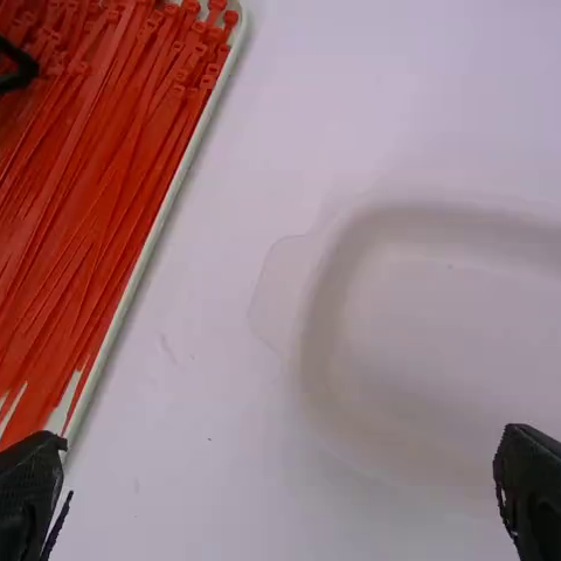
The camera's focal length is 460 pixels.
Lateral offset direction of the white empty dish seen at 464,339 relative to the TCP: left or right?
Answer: right
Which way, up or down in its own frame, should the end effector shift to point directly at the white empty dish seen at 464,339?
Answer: down
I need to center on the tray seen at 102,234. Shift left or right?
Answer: left
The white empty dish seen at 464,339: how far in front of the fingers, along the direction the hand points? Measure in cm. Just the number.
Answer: 14.3
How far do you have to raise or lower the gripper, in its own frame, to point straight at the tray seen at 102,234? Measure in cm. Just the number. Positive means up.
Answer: -2.6
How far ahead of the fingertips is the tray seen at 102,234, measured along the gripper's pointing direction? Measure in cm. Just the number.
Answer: 20.9
